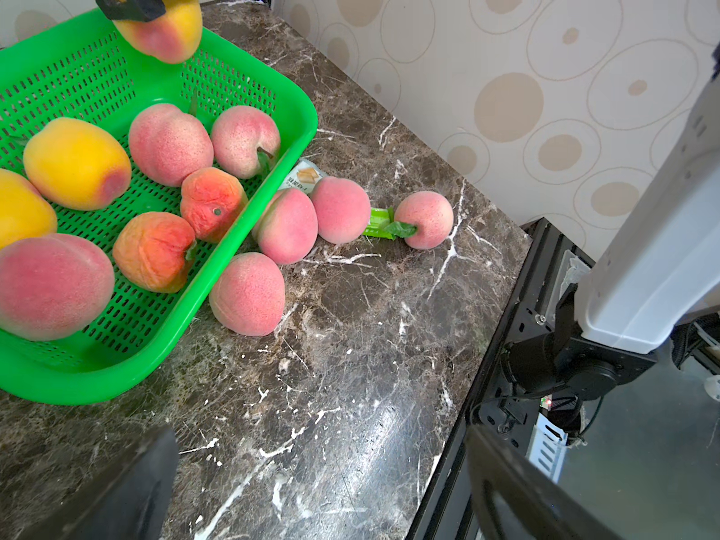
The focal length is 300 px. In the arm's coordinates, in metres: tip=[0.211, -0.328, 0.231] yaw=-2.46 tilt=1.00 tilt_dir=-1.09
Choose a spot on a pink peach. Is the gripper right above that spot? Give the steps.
Pink peach: at (167, 139)
Where the gripper would land: (249, 444)
Error right in the image ≈ -0.116 m
Error up in the image ≈ 0.254 m
Image right, in the arm's axes = (cos(yaw), sin(yaw)) = (cos(-2.46), sin(-2.46)) = (-0.777, -0.630)
Image up, in the arm's axes = (-sin(yaw), cos(yaw)) = (0.630, -0.777)
Move = error right × image right + error up × image up = -0.116 × (-0.777, -0.630) + 0.254 × (0.630, -0.777) = (0.250, -0.124) m
New position = tip + move = (0.211, -0.328) + (0.250, -0.124) = (0.461, -0.452) m
Distance to move = √(0.250² + (-0.124)²) = 0.279 m
Lined up (within 0.02 m)? 0.279 ≥ 0.02, so no
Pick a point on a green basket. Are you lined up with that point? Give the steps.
Green basket: at (74, 72)
Where the gripper would land: (249, 444)
Error right in the image ≈ -0.221 m
Error up in the image ≈ 0.322 m
Image right, in the arm's axes = (cos(yaw), sin(yaw)) = (cos(-2.46), sin(-2.46)) = (-0.777, -0.630)
Image up, in the arm's axes = (-sin(yaw), cos(yaw)) = (0.630, -0.777)
Move = error right × image right + error up × image up = -0.221 × (-0.777, -0.630) + 0.322 × (0.630, -0.777) = (0.375, -0.111) m
New position = tip + move = (0.211, -0.328) + (0.375, -0.111) = (0.586, -0.439) m
Distance to move = √(0.375² + (-0.111)²) = 0.391 m
Lined up (within 0.02 m)? 0.391 ≥ 0.02, so no
